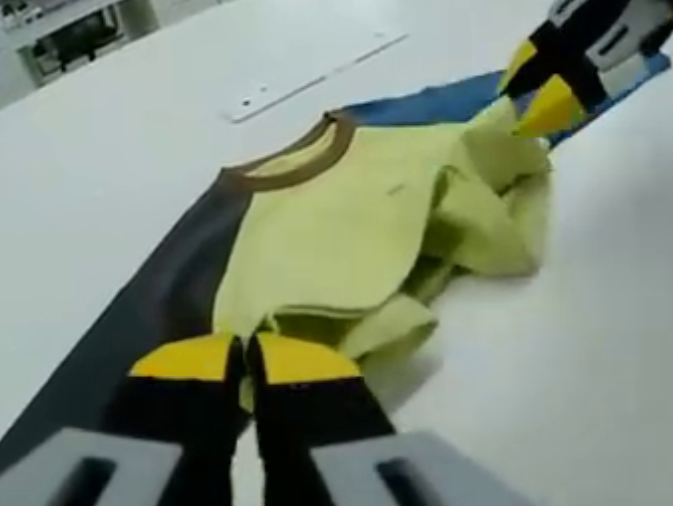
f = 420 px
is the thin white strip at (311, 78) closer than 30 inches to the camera yes
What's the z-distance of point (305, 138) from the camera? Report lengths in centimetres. From the viewpoint of this photo, point (305, 138) is 39.5 centimetres away.
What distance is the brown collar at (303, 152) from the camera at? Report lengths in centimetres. From where the picture was taken, the brown collar at (303, 152) is about 37.5 centimetres away.
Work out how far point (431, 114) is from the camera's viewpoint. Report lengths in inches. The range from the camera to point (431, 114) is 15.2 inches.
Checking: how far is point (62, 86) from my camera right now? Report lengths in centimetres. The distance from the camera to point (62, 86) is 68.8 centimetres.
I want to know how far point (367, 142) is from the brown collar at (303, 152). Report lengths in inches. As the crow flies, point (367, 142) to the brown collar at (303, 152) is 2.3 inches.
